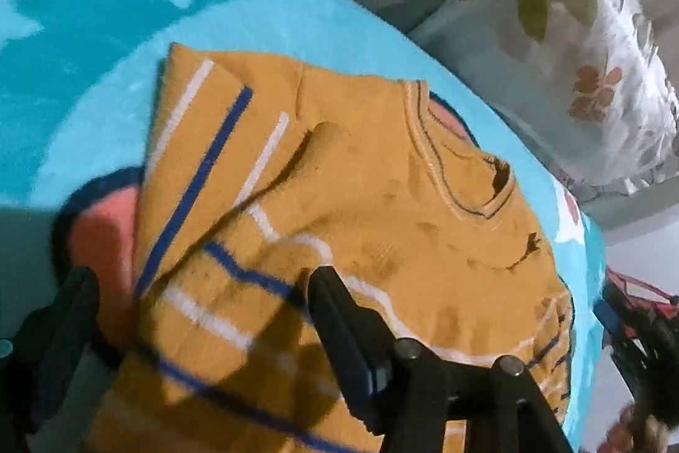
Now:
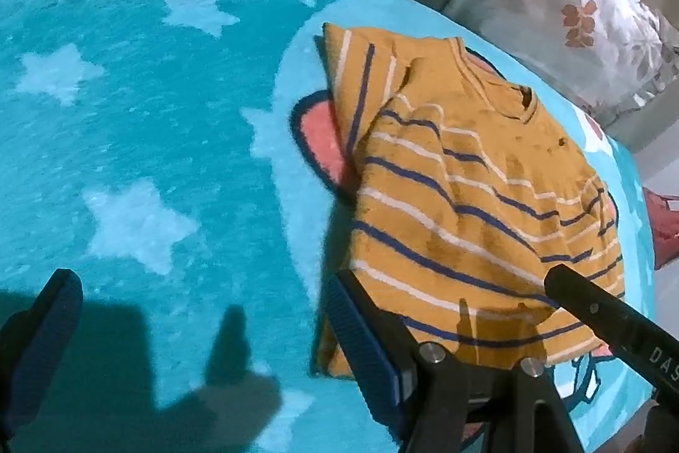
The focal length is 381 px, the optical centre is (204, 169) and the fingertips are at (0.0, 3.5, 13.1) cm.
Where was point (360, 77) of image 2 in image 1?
[202, 152]
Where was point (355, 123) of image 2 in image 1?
[160, 248]
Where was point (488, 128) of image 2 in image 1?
[422, 262]
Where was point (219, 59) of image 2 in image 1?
out of view
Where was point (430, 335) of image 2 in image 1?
out of view
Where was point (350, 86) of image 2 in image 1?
[176, 171]
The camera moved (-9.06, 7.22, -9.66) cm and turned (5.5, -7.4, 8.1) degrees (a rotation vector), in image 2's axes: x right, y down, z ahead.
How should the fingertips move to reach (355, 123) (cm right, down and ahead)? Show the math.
Same point in image 1: (160, 248)
Lens distortion: small
Corrected for the turn = (160, 248) rotated by (-5.5, 7.4, -8.1) degrees = (223, 289)
Shift in y = 289 - 123 = 166 px
Pixels from centre = 289 - 169 = 120 px
Depth = (focal length · move down - pixels from centre · move ahead) / shift = (381 · 7.22 - 120 · (-9.66)) / 166 = (2750.82 - (-1159.2)) / 166 = 3910.02 / 166 = 23.6 cm
Right of the camera ≈ 10.0 cm
Down from the camera ≈ -3.1 cm
Offset = (right, down, depth) - fingertips = (10.0, -3.1, 23.6) - (0.0, 3.5, 13.1) = (10.0, -6.6, 10.5) cm
Between the fingers? no
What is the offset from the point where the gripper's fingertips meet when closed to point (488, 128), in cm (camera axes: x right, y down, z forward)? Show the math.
Same point in image 1: (422, 262)
Lens distortion: too large to triangulate
Estimated depth ≈ 22.4 cm
Right of the camera ≈ 21.1 cm
Down from the camera ≈ -3.1 cm
Offset = (right, down, depth) - fingertips = (21.1, -3.1, 22.4) - (0.0, 3.5, 13.1) = (21.1, -6.6, 9.3) cm
Between the fingers? no
